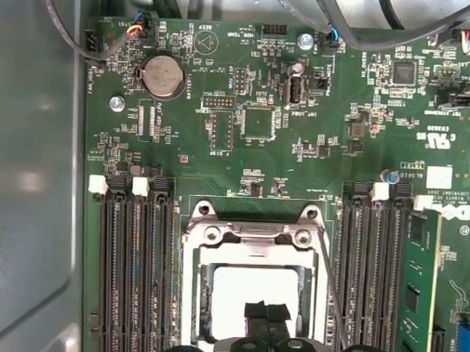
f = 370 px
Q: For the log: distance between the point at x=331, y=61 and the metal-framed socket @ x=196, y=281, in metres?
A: 0.136
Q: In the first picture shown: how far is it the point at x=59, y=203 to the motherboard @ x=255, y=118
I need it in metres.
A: 0.105
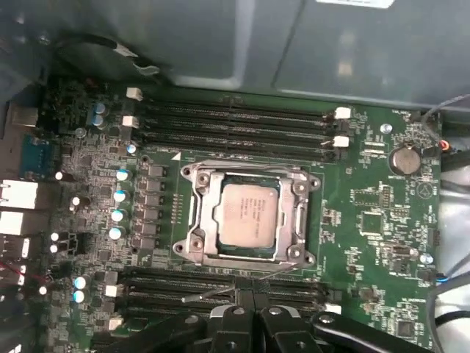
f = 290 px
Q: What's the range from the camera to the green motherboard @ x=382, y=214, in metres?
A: 0.219
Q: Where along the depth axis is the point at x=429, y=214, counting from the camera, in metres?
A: 0.219
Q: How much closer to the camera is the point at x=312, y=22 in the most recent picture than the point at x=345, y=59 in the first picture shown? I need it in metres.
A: 0.055
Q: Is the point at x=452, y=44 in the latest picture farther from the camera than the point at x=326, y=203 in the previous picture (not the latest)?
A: No.
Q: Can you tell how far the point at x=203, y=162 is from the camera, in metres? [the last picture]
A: 0.217
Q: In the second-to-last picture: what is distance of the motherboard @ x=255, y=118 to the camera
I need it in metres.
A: 0.192
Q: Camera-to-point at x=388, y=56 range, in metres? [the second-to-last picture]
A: 0.189
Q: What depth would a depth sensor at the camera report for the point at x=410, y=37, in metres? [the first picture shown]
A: 0.180
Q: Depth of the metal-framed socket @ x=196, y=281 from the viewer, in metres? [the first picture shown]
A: 0.195
